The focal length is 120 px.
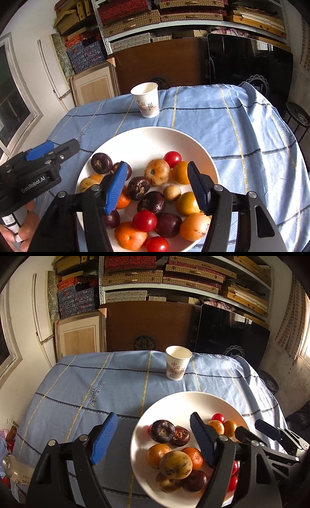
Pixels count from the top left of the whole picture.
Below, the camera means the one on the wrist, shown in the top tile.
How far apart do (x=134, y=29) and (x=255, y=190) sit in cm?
124.9

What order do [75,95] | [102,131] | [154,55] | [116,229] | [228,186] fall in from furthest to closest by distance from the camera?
[75,95] > [154,55] > [102,131] > [228,186] > [116,229]

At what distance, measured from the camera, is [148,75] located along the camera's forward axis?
109.5 cm

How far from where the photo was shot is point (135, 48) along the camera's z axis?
3.163 ft

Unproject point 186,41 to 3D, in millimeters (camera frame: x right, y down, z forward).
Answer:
(254, -713, 837)

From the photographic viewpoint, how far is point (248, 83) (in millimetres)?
361

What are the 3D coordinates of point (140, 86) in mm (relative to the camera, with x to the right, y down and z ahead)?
(-42, -111, 340)

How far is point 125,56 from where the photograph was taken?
1019mm

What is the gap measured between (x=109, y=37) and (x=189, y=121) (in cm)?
116.0

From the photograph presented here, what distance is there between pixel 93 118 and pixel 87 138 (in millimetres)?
110

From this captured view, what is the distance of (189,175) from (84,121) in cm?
45.0

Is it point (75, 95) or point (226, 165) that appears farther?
point (75, 95)

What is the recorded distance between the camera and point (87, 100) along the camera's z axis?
1268mm

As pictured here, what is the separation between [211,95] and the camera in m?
0.366

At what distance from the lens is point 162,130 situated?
25.6cm

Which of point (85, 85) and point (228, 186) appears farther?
point (85, 85)

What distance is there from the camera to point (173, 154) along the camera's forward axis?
20.7 cm
